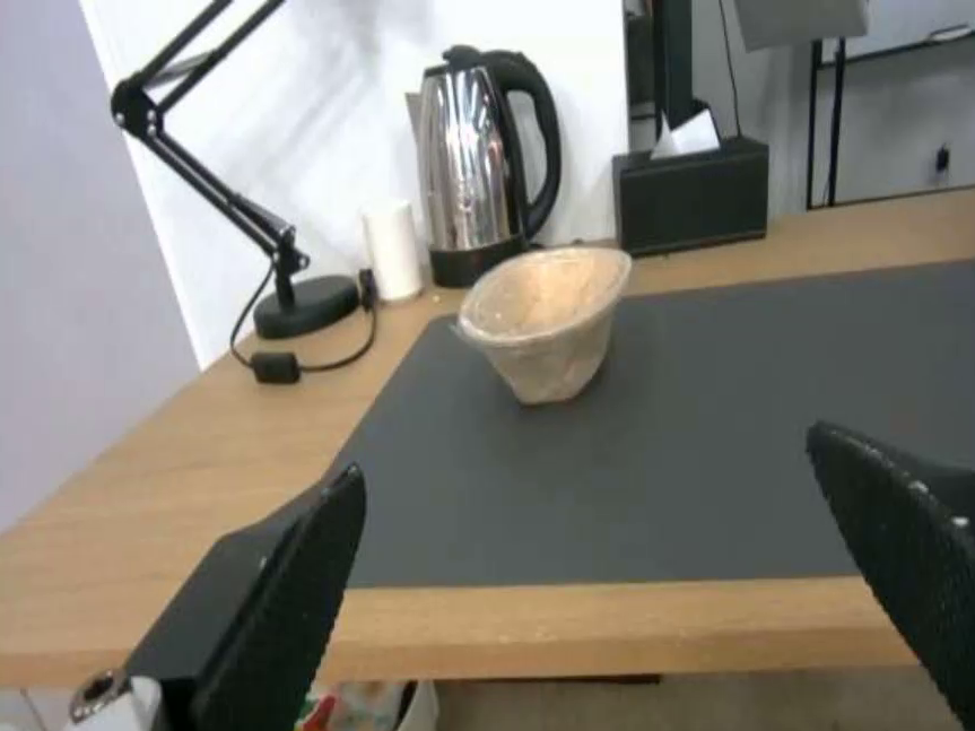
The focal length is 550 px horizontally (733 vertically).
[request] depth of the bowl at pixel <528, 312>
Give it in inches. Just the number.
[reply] 21.8
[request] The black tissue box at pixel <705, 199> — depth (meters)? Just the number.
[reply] 0.752
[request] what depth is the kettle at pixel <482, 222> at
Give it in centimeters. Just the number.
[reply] 75.9
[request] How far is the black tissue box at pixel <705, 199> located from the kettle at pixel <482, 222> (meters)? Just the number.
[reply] 0.305
